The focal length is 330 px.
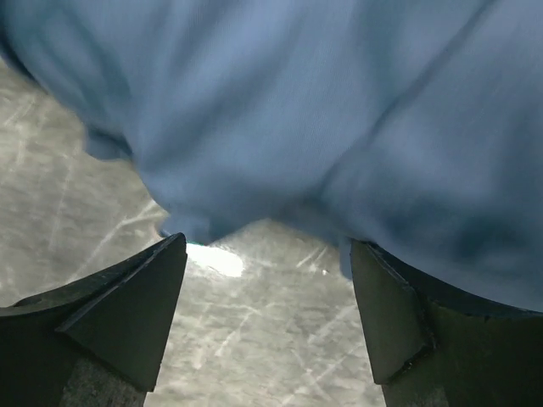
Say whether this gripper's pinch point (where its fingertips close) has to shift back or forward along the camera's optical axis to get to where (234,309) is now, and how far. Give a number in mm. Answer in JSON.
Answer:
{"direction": "forward", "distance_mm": 128}

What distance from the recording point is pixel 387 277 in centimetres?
9.9

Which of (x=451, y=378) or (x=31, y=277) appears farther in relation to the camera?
(x=31, y=277)

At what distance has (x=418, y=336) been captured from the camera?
0.250 ft

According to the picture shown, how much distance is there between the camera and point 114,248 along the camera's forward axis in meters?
0.282

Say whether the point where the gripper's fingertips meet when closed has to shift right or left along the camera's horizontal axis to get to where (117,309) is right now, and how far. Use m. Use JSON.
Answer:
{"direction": "left", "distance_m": 0.038}

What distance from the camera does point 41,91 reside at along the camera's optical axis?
27.9 centimetres

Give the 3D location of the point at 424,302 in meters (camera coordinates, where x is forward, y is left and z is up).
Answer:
(0.078, -0.034, -0.024)

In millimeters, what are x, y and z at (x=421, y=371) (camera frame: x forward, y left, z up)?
(79, -34, -41)

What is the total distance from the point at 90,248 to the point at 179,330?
0.339ft

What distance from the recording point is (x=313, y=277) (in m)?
0.272

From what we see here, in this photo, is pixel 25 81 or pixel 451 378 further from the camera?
pixel 25 81

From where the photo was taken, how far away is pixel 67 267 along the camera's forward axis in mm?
285

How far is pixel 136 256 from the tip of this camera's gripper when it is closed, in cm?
5.6

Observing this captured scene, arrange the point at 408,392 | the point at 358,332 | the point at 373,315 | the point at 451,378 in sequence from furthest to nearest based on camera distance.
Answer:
the point at 358,332
the point at 373,315
the point at 408,392
the point at 451,378

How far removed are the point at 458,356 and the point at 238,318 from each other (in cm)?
23.6

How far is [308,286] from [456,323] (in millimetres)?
214

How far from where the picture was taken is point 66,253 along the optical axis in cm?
28.5

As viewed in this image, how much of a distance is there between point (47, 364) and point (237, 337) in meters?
0.230

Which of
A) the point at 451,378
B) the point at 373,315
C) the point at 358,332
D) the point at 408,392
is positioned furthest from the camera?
the point at 358,332

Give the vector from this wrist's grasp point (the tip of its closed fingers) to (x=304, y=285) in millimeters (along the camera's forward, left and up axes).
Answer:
(123, -26, -50)

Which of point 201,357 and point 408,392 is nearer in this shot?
point 408,392

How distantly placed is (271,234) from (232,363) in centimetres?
11.4

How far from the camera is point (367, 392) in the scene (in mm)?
273

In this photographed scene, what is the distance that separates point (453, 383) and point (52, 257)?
1.048ft

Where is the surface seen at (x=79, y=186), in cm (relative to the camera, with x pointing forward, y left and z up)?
(28.1, 17.0, 1.3)

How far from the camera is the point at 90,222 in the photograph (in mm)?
282
